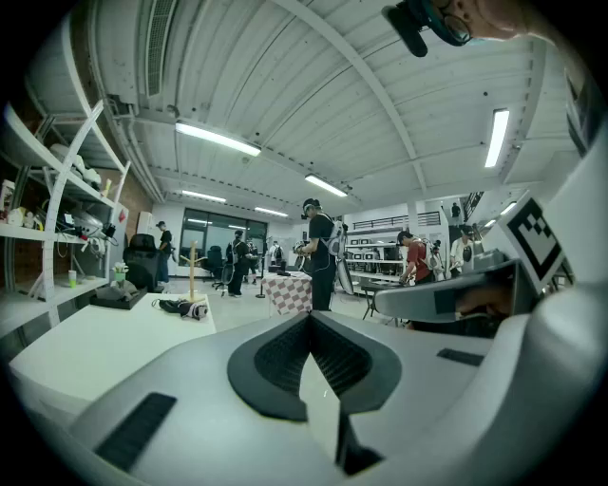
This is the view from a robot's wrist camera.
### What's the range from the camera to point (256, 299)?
307.5cm

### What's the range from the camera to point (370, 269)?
415.6cm

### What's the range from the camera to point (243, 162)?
252.1cm

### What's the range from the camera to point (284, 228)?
520.9cm

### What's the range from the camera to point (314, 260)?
147.3cm

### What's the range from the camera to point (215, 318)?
187.2cm

